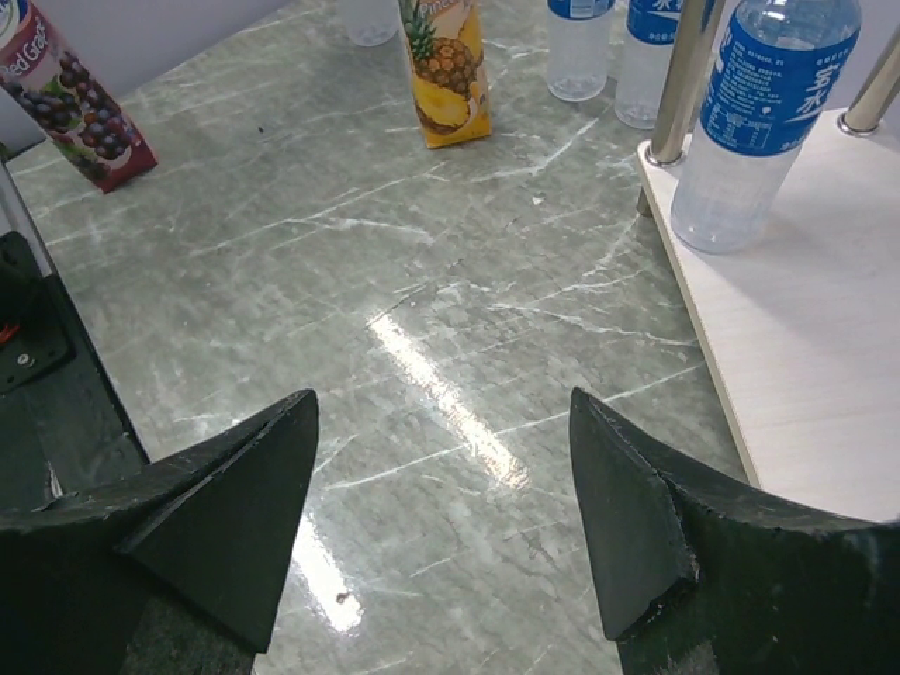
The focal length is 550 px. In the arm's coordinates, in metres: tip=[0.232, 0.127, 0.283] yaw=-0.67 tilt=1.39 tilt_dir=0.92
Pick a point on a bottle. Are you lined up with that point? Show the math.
Bottle: pixel (785, 49)
Spot straight below the gripper: (505, 554)
Error right in the image ≈ 0.162 m
Error up in the image ≈ 0.203 m
Image right, in the arm's axes = (cos(yaw), sin(yaw)) = (cos(-0.67), sin(-0.67)) = (0.784, -0.621)
Image up, in the arm's axes = (-sin(yaw), cos(yaw)) = (0.621, 0.784)
Move = error right * image right + error up * image up = 0.162 * (0.784, -0.621) + 0.203 * (0.621, 0.784) = (0.253, 0.059) m
Target = tip + move = (0.232, 0.127) + (0.253, 0.059) = (0.485, 0.186) m
Distance to move = sqrt(0.253^2 + 0.059^2) = 0.260 m
Lined up (within 0.02 m)? 0.260 >= 0.02, so no
